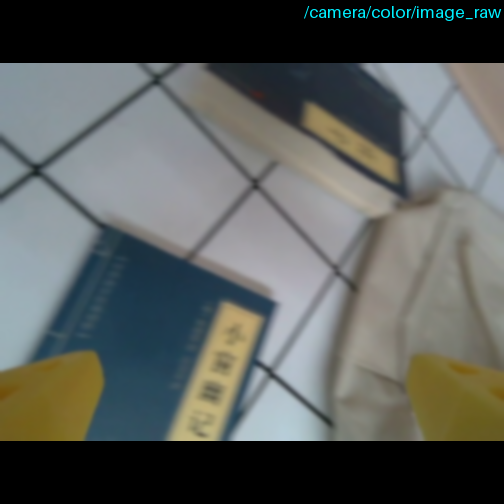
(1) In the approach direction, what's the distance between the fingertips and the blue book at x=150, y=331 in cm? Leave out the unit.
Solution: 8
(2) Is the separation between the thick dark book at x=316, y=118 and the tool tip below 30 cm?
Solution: Yes.
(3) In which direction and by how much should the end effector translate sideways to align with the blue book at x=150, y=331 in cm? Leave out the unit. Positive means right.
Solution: -6
